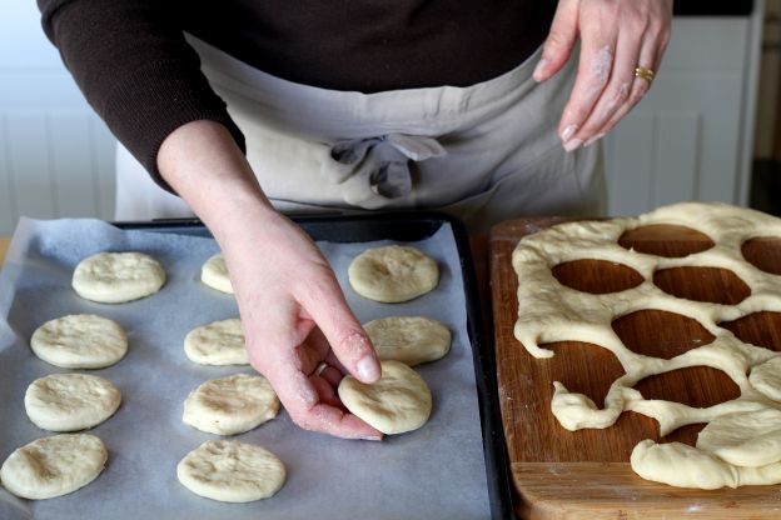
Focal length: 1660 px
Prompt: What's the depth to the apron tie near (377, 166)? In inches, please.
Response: Looks like 57.5 inches.

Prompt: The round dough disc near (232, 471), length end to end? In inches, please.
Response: Around 3.0 inches, longest side.

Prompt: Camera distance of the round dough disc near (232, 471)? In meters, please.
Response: Around 1.179 meters.

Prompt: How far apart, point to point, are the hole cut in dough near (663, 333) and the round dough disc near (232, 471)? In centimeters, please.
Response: They're about 35.6 centimeters apart.

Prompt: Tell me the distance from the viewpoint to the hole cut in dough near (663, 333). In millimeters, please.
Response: Looks like 1291 millimeters.

